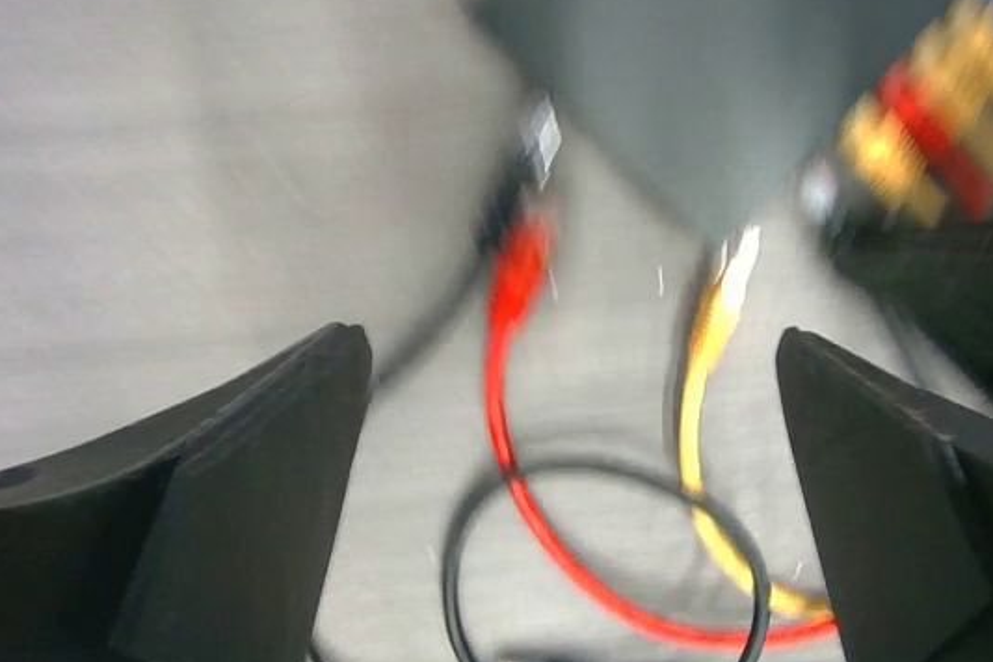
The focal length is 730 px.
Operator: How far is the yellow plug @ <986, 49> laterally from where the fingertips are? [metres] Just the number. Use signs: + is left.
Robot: -0.121
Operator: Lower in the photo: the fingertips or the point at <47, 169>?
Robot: the fingertips
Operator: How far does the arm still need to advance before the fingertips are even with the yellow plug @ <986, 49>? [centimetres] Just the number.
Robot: 10.2
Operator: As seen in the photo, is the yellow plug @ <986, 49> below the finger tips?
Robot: no
